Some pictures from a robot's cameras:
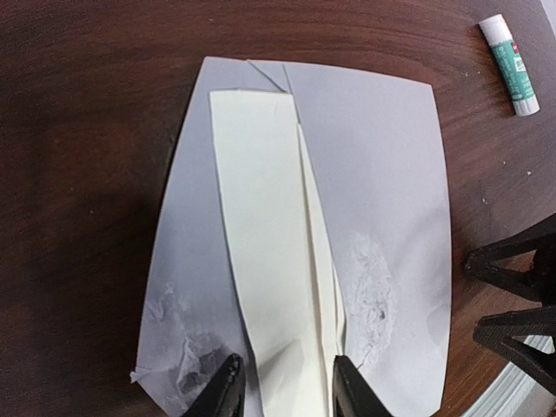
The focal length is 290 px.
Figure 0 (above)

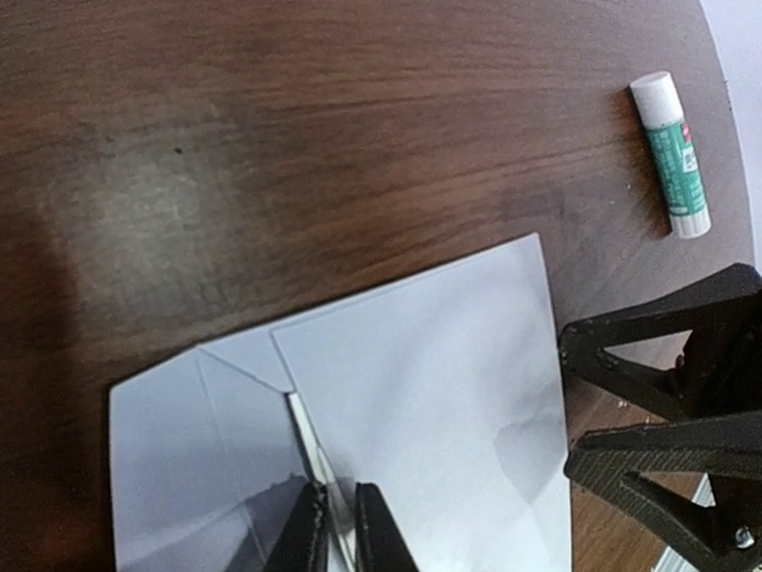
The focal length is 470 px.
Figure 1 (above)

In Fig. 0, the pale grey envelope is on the right.
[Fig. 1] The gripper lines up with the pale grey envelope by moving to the left.
